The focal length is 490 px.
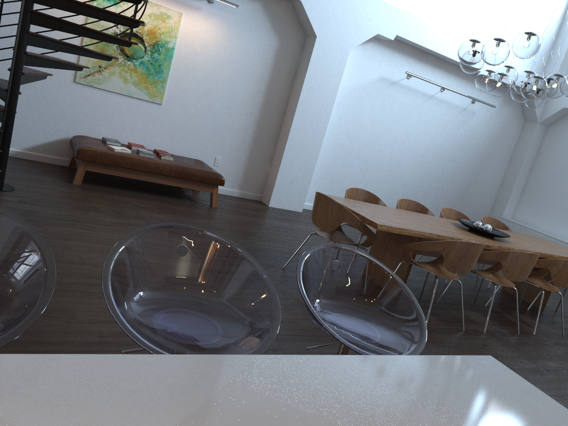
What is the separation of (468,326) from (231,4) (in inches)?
188

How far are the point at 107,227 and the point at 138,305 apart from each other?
328 centimetres

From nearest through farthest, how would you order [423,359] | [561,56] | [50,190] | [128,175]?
[423,359], [50,190], [128,175], [561,56]

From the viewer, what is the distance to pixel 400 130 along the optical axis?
8478 mm

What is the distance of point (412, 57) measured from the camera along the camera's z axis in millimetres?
8132

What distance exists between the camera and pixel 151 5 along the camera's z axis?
615 centimetres

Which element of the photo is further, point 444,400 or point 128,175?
point 128,175

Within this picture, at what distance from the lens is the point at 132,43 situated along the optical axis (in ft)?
16.0

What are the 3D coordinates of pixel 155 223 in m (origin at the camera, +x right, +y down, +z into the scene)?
(-1.31, 0.10, 5.01)

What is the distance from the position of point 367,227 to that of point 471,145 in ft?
19.2

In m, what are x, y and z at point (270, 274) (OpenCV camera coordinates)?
(-0.12, 0.56, 4.48)

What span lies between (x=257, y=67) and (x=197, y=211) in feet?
7.85

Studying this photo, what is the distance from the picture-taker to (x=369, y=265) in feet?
6.40

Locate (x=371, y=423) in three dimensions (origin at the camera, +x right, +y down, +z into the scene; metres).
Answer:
(0.19, 0.46, 1.08)

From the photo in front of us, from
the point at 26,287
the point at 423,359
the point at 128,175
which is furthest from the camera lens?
the point at 128,175

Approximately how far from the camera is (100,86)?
6.18 m

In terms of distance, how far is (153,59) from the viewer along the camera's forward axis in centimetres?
636

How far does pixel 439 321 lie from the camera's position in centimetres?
455

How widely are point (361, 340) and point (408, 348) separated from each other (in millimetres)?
161

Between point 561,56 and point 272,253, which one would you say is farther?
point 561,56

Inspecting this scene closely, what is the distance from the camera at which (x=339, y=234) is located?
479 cm

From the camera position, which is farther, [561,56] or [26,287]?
[561,56]

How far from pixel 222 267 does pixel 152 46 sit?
214 inches
